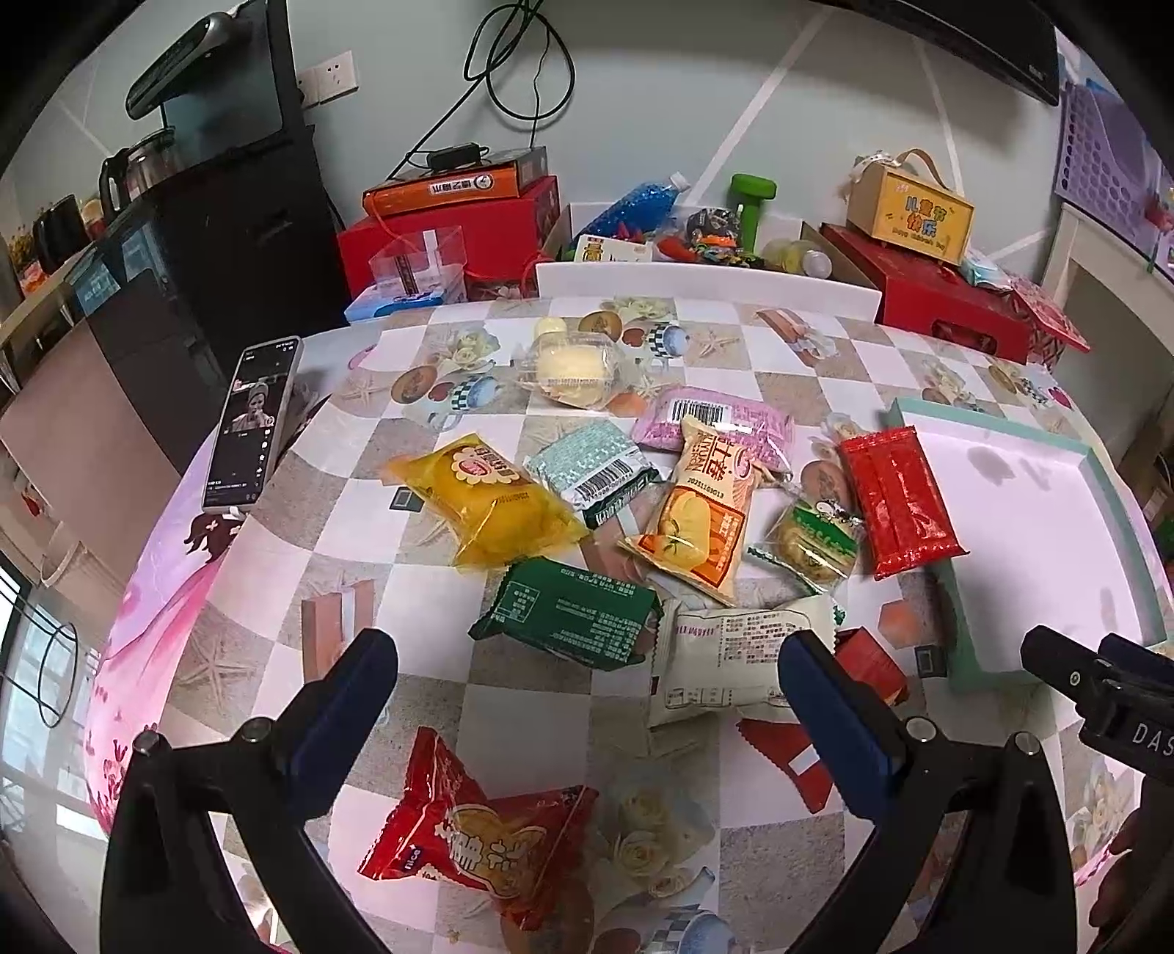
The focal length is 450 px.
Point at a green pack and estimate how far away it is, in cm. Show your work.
Location: (588, 617)
Edge pixels: (496, 595), (640, 630)
Apparent size = √((640 − 496)² + (630 − 595)²) = 148 px
True size ≈ 7.0 cm
Distance from the camera = focal length × true size / apparent size = 450 × 7.0 / 148 = 21.3 cm
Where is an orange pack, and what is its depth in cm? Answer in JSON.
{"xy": [695, 538], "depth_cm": 22.0}
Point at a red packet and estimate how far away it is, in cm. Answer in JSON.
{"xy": [899, 494], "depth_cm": 23.1}
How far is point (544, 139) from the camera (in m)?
0.549
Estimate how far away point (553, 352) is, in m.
0.302
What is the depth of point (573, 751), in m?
0.184
